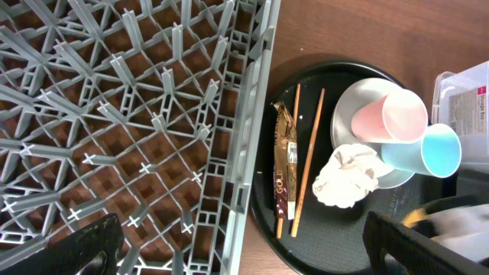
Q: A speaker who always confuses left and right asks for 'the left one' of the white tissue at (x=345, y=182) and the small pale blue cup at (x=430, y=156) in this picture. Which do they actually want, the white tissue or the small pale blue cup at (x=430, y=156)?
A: the small pale blue cup
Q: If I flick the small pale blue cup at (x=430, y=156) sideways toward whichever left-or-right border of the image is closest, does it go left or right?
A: right
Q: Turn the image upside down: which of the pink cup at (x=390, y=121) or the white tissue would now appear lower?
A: the pink cup
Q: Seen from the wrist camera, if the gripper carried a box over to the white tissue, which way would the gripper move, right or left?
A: right
